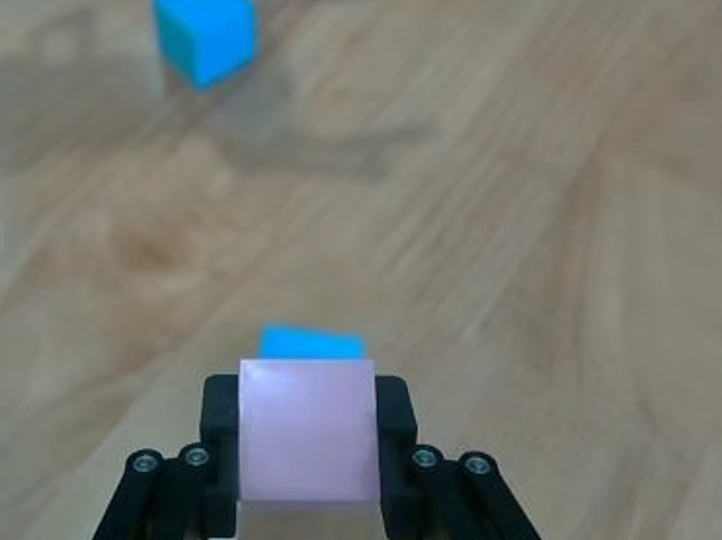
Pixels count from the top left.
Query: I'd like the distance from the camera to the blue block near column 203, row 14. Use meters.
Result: It's roughly 0.305 meters from the lens.
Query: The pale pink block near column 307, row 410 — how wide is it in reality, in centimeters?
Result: Approximately 2.7 centimeters.
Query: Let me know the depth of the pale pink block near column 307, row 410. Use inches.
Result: About 6.2 inches from the camera.
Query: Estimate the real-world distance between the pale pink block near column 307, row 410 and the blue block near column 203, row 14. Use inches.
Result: That's roughly 7.5 inches.
